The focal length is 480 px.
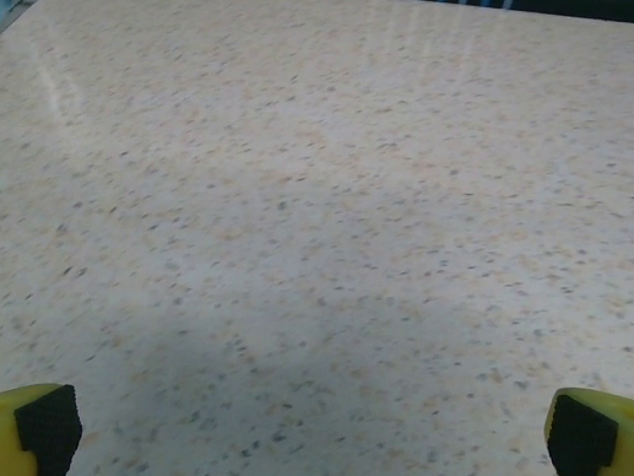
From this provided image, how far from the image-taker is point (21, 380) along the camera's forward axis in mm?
173

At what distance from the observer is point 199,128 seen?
0.893ft

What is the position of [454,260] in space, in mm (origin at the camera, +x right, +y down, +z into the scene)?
(63, 10, 222)

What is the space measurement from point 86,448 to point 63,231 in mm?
104

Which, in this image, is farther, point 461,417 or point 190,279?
point 190,279

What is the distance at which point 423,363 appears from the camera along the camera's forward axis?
18.8 cm

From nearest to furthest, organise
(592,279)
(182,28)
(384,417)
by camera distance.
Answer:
(384,417) < (592,279) < (182,28)

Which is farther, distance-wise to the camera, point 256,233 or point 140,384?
point 256,233

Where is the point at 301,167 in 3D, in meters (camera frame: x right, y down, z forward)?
(-0.009, -0.038, 0.256)

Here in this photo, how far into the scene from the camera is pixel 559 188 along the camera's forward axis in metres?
0.257

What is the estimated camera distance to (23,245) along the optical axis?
21.2 cm

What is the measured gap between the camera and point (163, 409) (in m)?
0.170

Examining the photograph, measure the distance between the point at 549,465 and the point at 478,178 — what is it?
0.144 meters

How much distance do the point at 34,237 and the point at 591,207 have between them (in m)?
0.274

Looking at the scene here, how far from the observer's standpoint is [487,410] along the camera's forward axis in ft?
0.584

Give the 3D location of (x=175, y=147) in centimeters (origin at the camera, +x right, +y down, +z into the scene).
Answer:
(-7.8, -5.0, 26.0)

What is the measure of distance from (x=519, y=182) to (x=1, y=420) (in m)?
0.251

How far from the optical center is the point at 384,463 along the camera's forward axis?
0.537 feet

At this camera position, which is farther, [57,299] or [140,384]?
[57,299]

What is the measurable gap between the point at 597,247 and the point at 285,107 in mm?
184

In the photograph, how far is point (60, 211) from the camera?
0.743 ft

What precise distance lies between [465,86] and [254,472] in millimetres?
264

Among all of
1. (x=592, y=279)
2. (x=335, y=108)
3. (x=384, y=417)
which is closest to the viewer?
(x=384, y=417)
